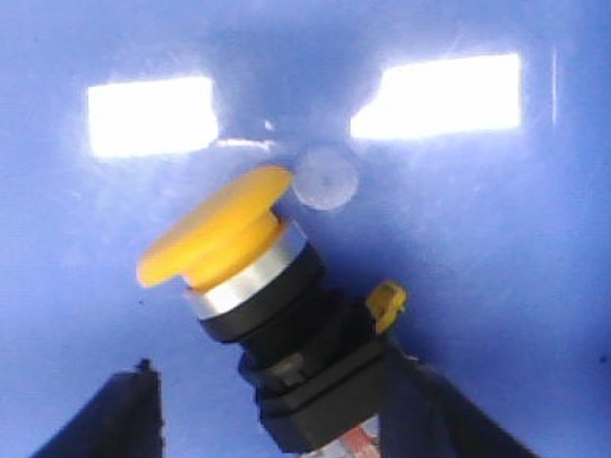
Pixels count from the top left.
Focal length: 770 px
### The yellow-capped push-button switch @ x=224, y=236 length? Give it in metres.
~0.033 m

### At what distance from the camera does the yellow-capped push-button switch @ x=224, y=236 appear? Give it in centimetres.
~14.9 cm

